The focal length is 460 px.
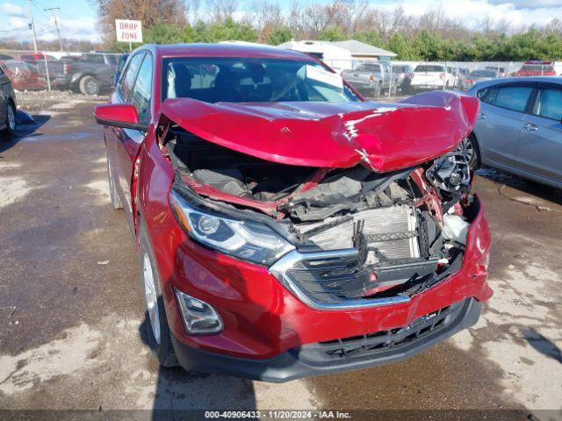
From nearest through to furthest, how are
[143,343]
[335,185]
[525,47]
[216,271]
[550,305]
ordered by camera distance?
[216,271] < [335,185] < [143,343] < [550,305] < [525,47]

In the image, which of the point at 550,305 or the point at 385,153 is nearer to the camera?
the point at 385,153

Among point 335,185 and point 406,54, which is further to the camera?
point 406,54

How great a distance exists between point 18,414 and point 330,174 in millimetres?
1972

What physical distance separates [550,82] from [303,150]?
17.3 ft

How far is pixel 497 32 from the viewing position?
206ft

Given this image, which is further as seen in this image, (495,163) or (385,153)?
(495,163)

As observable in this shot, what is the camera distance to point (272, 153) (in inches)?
76.9

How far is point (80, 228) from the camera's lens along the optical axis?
4684 mm

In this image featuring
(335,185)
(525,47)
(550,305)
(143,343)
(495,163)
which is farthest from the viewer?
(525,47)

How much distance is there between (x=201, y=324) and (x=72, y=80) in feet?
61.6

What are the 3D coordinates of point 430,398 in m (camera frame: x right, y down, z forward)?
(0.81, 1.02, 2.47)

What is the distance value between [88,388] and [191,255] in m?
1.13

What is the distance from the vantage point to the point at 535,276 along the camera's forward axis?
3846 mm

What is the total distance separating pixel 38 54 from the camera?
18.5 m

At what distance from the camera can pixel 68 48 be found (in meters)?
65.9

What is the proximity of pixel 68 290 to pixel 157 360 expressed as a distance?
1207 mm

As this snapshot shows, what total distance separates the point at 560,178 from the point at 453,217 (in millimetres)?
3801

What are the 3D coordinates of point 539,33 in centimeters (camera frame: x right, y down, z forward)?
(1968, -1346, 3475)

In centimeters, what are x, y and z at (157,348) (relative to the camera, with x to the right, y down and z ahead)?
(-68, 76, 251)

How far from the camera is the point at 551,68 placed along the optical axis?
69.6 ft

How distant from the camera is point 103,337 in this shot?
2924 mm

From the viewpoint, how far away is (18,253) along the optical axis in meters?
4.07
